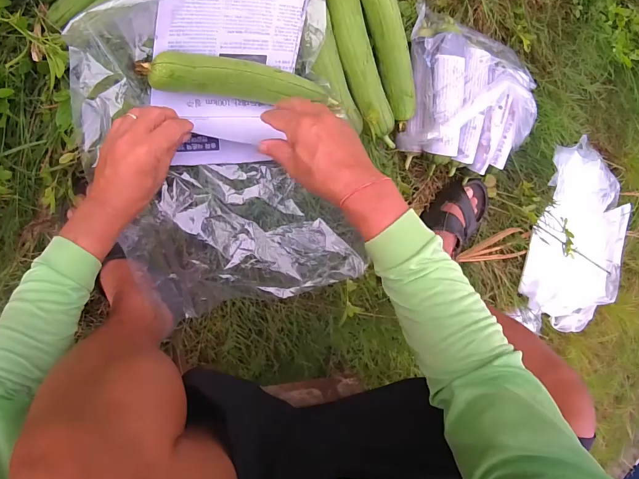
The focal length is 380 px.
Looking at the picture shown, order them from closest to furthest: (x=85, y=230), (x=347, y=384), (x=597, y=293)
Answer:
(x=85, y=230) → (x=347, y=384) → (x=597, y=293)

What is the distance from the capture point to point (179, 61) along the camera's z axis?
0.397 metres

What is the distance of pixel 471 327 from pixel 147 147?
354 mm

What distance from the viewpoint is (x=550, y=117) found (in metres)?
0.643

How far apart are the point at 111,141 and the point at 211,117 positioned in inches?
6.05

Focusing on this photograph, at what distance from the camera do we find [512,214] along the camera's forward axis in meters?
0.737

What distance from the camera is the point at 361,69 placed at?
1.669 feet

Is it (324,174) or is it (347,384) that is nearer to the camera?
(324,174)

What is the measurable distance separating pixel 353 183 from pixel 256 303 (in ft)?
1.062

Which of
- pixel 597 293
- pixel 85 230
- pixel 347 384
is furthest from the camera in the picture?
pixel 597 293

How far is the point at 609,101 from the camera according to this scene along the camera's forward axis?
2.562 ft

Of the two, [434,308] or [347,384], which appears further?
[347,384]

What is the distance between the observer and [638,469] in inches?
68.25

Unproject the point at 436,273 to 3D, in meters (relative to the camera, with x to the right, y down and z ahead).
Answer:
(0.110, 0.032, 0.347)

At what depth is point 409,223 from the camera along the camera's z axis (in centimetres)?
37.1

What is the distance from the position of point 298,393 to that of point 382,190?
1.126 feet

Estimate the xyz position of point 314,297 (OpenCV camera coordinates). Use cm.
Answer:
(-0.9, 9.9, 63.6)

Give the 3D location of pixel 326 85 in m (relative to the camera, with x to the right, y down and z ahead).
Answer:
(0.010, -0.217, 0.505)

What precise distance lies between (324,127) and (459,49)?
1.068 feet

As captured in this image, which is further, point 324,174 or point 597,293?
point 597,293

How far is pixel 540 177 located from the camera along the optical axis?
69.8cm

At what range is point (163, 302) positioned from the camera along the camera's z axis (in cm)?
50.9

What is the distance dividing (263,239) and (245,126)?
0.159 m
